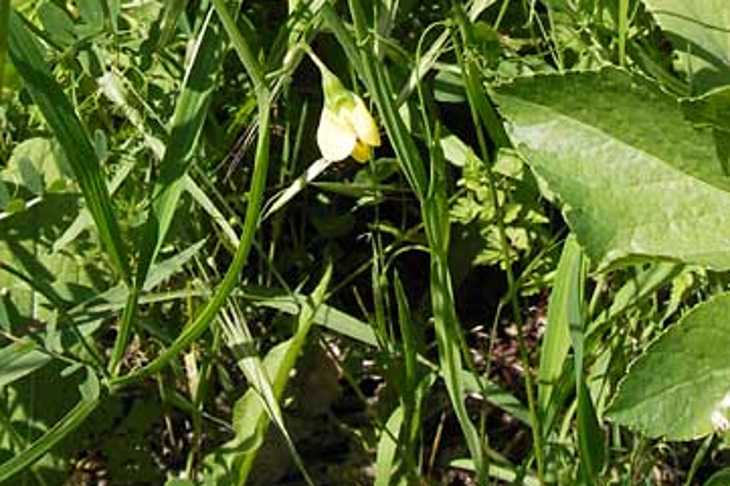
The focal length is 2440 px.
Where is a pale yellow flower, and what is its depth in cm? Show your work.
Pixel: (344, 124)
Edge pixels: (326, 69), (360, 163)
Size in pixels = √((360 - 326)² + (163 - 69)²) = 100 px
Real size ≈ 2.5 cm
Depth = focal length × real size / size in pixels = 2440 × 2.5 / 100 = 61.0 cm
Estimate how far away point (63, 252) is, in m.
0.666
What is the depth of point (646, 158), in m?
0.643
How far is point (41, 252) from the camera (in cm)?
65.9
